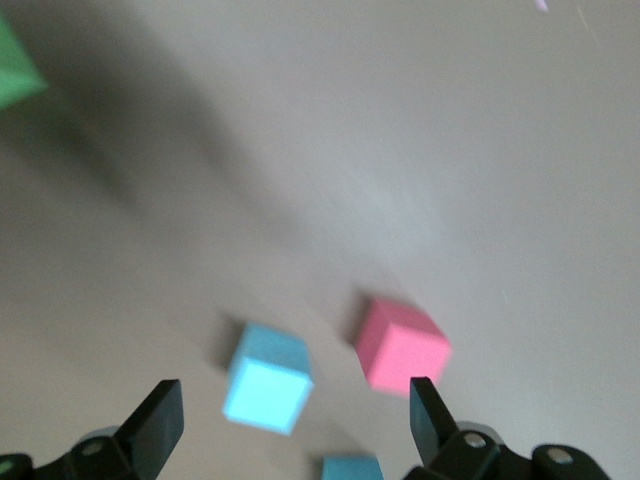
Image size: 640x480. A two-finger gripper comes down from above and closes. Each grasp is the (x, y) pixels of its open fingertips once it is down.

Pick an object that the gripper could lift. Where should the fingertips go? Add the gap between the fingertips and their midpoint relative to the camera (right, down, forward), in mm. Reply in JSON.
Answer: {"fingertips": [[353, 360], [440, 322]], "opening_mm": 90, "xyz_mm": [71, 95, 368]}

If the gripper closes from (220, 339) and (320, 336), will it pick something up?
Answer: No

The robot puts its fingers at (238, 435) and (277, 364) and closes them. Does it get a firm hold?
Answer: No

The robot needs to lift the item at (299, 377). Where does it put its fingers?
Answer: [[219, 386], [316, 373]]

